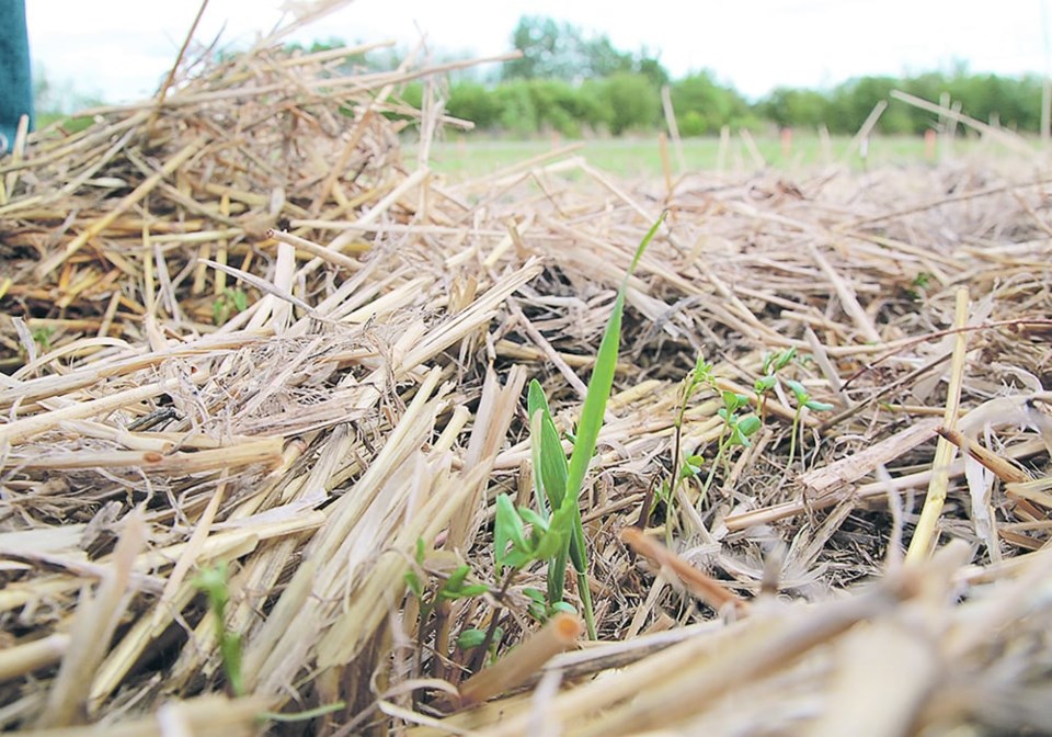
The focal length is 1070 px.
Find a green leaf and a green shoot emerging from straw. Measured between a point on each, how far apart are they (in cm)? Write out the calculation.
Green leaf: pixel (602, 380), depth ~ 35.8 cm
Green shoot emerging from straw: pixel (563, 474), depth ~ 36.6 cm
Offset across the image ~ 3.5 cm
Depth offset = 36.6 - 35.8 = 0.8 cm
Total distance = sqrt(offset across the image**2 + depth offset**2) = sqrt(3.5**2 + 0.8**2) = 3.6 cm
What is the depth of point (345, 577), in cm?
35.5
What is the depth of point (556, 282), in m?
0.435
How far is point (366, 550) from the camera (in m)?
0.357
